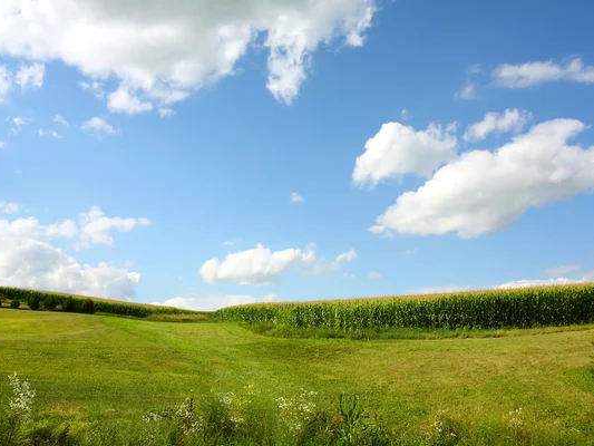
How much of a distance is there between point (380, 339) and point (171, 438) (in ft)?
63.6

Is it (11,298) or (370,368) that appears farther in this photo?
(11,298)

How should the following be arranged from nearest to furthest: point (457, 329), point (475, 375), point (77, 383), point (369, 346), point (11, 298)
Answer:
point (77, 383) → point (475, 375) → point (369, 346) → point (457, 329) → point (11, 298)

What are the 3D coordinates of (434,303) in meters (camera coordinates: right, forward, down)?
(8.02, 28.53, 4.75)

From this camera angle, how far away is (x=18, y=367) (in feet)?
48.0

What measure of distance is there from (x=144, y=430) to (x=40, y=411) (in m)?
2.61

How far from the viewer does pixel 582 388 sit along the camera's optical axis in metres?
13.9

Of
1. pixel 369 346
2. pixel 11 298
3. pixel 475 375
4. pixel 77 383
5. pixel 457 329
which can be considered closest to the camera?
pixel 77 383

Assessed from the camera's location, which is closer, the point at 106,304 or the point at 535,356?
the point at 535,356

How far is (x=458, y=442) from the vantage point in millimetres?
8015

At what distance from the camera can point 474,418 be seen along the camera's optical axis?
10.3 metres

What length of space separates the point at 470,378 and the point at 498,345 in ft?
21.7

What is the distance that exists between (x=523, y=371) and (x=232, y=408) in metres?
11.6

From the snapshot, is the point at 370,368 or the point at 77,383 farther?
the point at 370,368

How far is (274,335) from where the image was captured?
2824 cm

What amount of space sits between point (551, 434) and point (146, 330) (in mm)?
24872

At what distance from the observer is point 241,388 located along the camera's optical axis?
46.0 feet

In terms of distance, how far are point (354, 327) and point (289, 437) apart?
22.5 meters

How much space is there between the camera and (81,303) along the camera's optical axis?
5271 cm

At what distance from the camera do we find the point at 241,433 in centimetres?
764

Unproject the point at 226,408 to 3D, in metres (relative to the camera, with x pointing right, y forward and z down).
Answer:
(-1.16, 7.95, 3.07)

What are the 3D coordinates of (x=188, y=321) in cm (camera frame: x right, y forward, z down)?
(-1132, 5033, 1035)

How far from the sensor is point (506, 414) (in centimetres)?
1113
